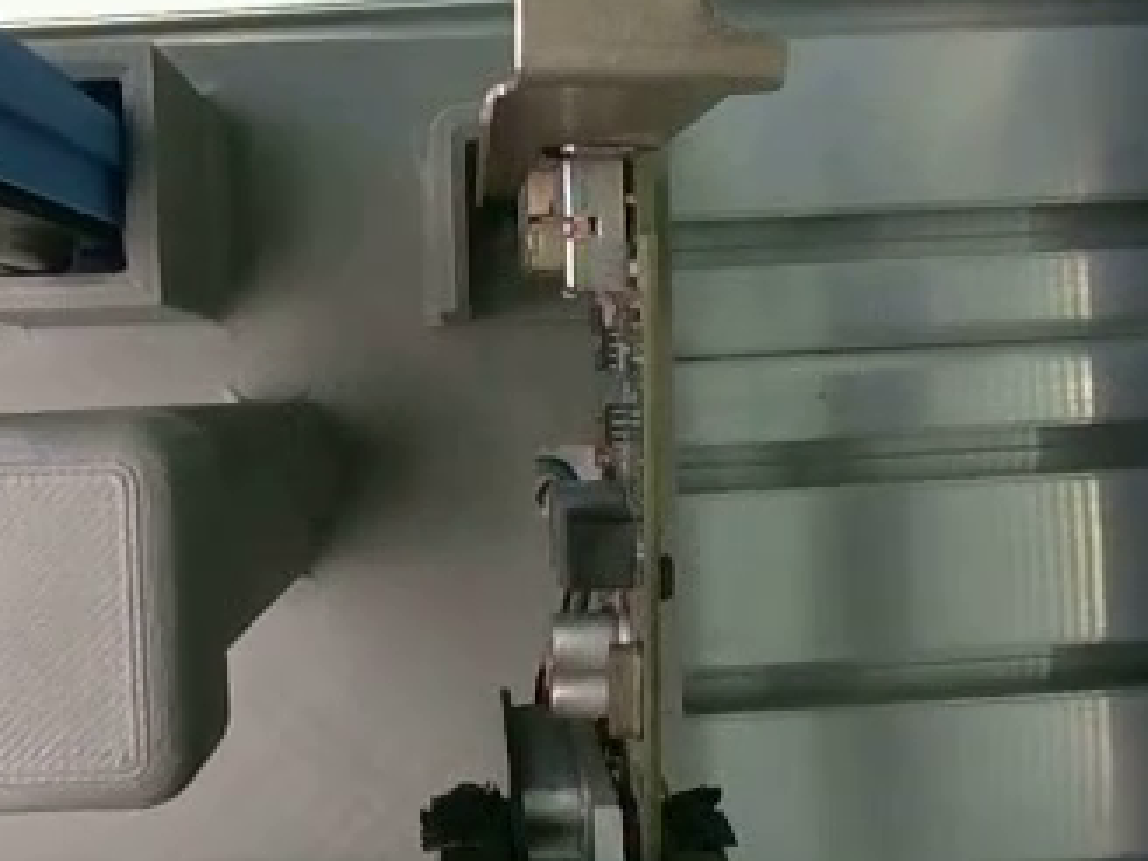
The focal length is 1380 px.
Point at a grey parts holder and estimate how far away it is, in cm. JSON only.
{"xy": [29, 586], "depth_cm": 9.7}
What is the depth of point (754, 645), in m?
0.25
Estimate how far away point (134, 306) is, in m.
0.20
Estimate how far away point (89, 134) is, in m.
0.18
